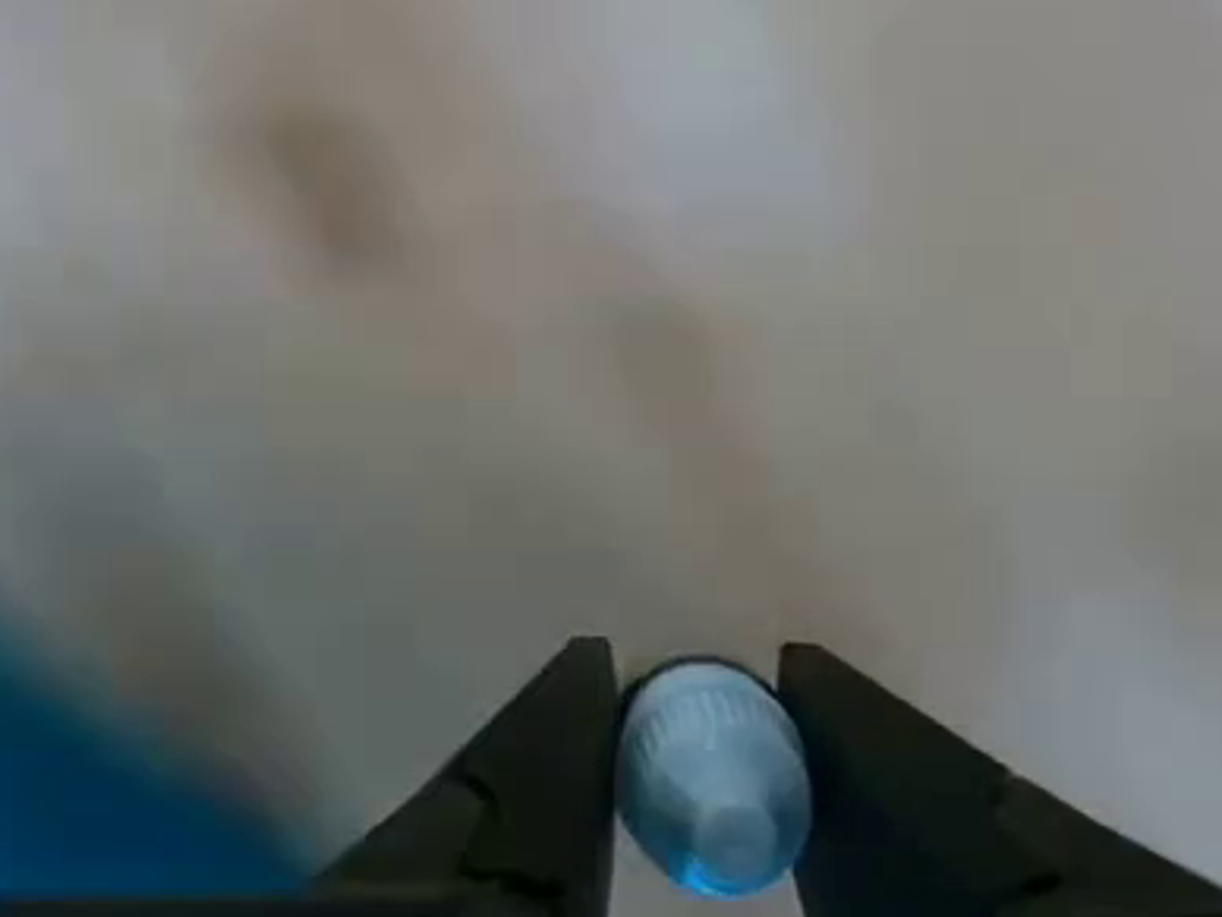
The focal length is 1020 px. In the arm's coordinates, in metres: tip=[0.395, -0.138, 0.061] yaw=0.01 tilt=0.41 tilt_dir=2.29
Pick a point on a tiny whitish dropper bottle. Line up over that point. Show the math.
Tiny whitish dropper bottle: pixel (713, 776)
Where the gripper would land: (719, 698)
Offset right in the picture ≈ 0.004 m
Offset up in the picture ≈ 0.000 m
Picture right, in the arm's axes = (cos(yaw), sin(yaw)) = (cos(0.01), sin(0.01)) = (1.000, 0.010)
Picture up, in the arm's axes = (-sin(yaw), cos(yaw)) = (-0.010, 1.000)
Move = offset right × picture right + offset up × picture up = 0.004 × (1.000, 0.010) + 0.000 × (-0.010, 1.000) = (0.004, 0.000) m
New position = tip + move = (0.395, -0.138) + (0.004, 0.000) = (0.399, -0.138) m
Distance to move = √(0.004² + 0.000²) = 0.004 m
Lined up to begin with (within 0.02 m)? 0.004 < 0.02, so yes
